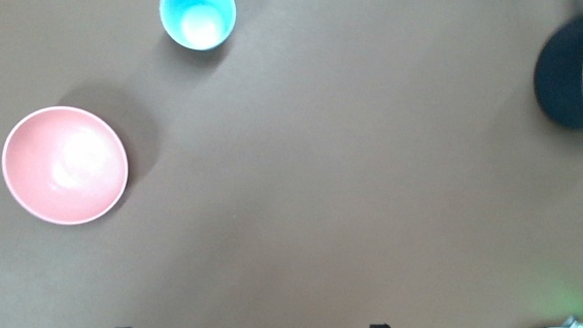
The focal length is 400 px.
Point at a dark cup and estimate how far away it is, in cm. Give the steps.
Location: (573, 74)
Edges: (570, 19), (570, 128)
Apparent size = 128 − 19 = 109 px
Physical size ≈ 14.6 cm
Distance from the camera = focal length × physical size ÷ apparent size = 400 × 14.6 ÷ 109 = 53.6 cm
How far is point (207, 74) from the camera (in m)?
0.501
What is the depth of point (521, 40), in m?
0.540
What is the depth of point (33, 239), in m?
0.513
